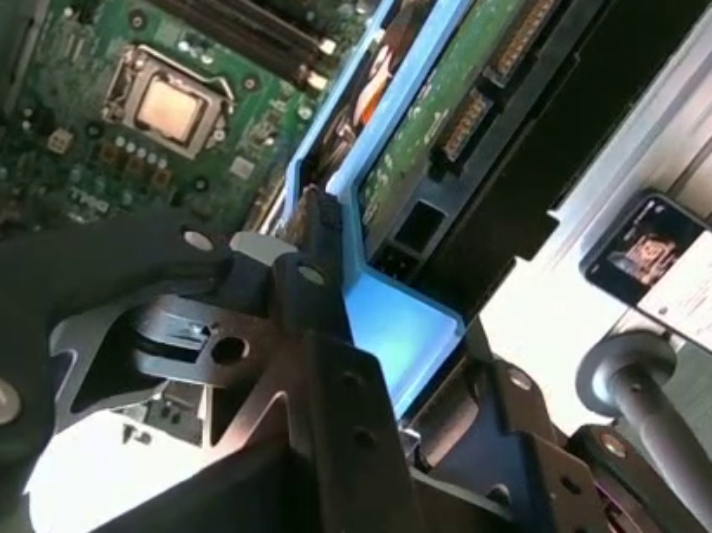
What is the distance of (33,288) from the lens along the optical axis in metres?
0.083

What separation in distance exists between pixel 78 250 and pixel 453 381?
0.073 meters

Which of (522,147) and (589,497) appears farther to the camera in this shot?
(522,147)

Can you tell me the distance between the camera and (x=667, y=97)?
0.468 m

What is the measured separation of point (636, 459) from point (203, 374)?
0.244 ft

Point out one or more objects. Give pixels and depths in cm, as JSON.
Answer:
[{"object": "phone", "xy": [693, 270], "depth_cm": 51.0}]

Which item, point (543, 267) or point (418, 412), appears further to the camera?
point (543, 267)

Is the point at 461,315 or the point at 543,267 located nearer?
the point at 461,315

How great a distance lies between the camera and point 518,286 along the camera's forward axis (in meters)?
0.520

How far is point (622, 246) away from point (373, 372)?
1.460 feet

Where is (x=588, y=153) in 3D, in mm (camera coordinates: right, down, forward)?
(42, -20, 126)

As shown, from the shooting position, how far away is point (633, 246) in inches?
19.60

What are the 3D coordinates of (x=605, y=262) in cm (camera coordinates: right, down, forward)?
(18.0, -0.3, 50.2)

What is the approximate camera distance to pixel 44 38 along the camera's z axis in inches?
16.32

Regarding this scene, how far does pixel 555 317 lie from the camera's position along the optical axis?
53.4 cm

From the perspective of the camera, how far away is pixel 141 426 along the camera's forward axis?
348mm

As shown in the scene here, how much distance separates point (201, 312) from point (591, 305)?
0.472 m

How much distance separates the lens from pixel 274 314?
0.108 metres
